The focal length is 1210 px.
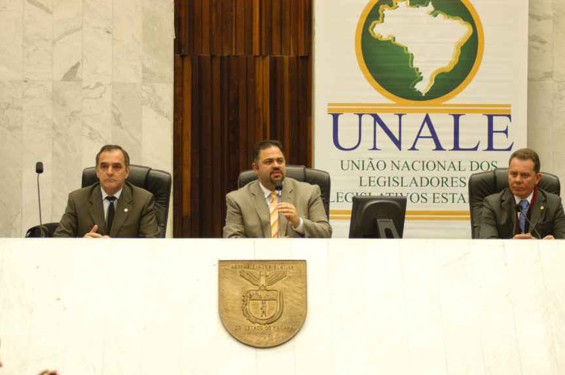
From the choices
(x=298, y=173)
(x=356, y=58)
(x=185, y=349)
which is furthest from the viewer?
(x=356, y=58)

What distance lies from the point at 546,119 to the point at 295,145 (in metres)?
2.23

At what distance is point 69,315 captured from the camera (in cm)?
443

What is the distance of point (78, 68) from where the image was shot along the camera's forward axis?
1016cm

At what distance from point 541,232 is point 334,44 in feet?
11.5

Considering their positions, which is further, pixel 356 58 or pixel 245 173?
pixel 356 58

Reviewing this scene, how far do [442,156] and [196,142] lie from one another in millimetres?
2154

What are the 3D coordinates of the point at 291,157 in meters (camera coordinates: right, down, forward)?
(0.08, -0.27, 10.72)

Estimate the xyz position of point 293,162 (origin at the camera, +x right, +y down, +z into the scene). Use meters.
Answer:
(0.10, -0.22, 10.71)

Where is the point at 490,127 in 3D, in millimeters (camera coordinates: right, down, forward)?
(1738, -497, 10070)

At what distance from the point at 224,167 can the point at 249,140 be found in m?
0.32

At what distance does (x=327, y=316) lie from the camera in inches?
178

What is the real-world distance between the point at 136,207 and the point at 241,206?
625mm

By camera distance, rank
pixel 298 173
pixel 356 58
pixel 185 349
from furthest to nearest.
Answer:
pixel 356 58 → pixel 298 173 → pixel 185 349

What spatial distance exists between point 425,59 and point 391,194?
3.84 feet

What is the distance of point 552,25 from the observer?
34.8 ft

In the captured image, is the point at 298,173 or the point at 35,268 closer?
the point at 35,268

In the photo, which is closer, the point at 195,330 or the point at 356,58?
the point at 195,330

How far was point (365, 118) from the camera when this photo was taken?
1008 cm

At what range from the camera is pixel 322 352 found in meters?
4.42

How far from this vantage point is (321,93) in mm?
10031

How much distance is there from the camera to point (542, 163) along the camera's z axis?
34.7ft

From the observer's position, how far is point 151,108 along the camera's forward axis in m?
10.3
